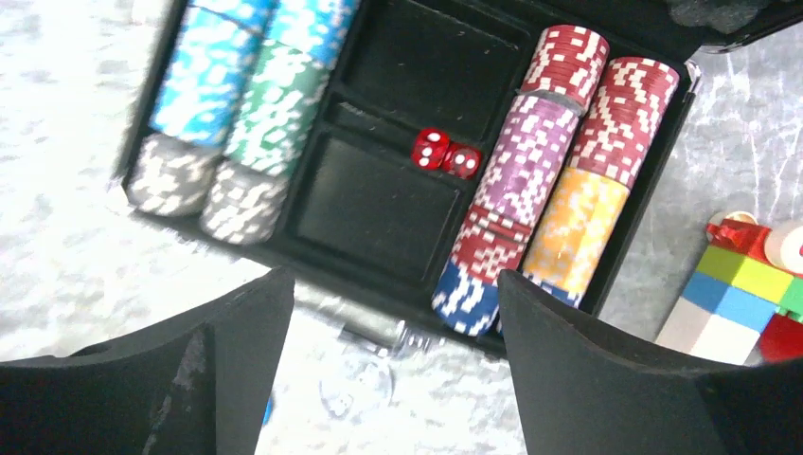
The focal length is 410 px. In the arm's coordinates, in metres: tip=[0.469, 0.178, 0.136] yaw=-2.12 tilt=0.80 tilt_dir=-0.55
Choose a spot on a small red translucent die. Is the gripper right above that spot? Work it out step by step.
Small red translucent die: at (461, 163)
Spot straight below the gripper: (401, 241)
Gap right in the image: about 0.037 m
Gap up in the image: about 0.049 m
Image right, in the arm's axes = (cos(yaw), sin(yaw)) = (cos(-2.12), sin(-2.12)) = (-0.522, -0.853)
Image up, in the arm's axes = (-sin(yaw), cos(yaw)) = (0.853, -0.522)
Move = gap right * image right + gap up * image up = 0.037 * (-0.522, -0.853) + 0.049 * (0.853, -0.522) = (0.022, -0.057) m
Goal = tip + move = (0.469, 0.178) + (0.022, -0.057) = (0.491, 0.121) m
Distance to move = sqrt(0.022^2 + (-0.057)^2) = 0.061 m
Lined up (within 0.02 m)? 0.061 >= 0.02, so no
